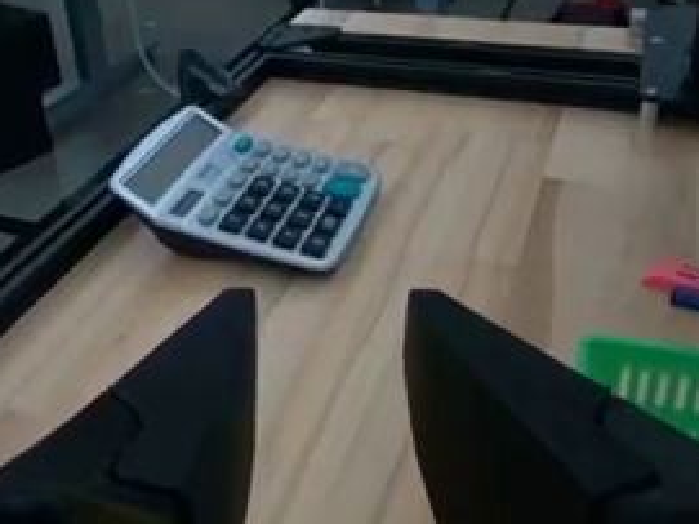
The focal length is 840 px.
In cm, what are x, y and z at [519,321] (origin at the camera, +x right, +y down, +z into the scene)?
(8.5, 2.9, 43.8)

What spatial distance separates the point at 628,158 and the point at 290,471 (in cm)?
34.1

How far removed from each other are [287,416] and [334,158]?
0.219 metres

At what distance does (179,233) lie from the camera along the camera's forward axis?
1.568 ft

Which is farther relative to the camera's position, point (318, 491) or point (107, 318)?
point (107, 318)

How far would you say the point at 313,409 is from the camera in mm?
388

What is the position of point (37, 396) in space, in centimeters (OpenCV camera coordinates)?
(-15.1, 6.5, 39.6)

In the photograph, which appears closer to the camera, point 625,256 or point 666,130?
point 625,256

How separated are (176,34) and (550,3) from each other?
142.5 centimetres

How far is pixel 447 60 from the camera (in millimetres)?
701

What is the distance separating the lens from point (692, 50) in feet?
2.040

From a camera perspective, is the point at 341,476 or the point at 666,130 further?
the point at 666,130

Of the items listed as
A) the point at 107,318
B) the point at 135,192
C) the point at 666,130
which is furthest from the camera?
the point at 666,130

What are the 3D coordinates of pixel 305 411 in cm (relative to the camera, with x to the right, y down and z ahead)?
(-2.1, 6.7, 38.6)

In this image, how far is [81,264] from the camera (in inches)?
19.19

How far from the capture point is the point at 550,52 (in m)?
0.685

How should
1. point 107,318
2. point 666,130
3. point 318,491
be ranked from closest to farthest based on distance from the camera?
1. point 318,491
2. point 107,318
3. point 666,130

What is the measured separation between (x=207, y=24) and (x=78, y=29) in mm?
596

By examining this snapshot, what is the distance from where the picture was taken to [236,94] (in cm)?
65.7

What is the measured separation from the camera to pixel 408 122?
24.85 inches

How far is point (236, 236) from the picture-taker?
1.559 feet

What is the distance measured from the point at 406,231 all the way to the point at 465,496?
0.426m
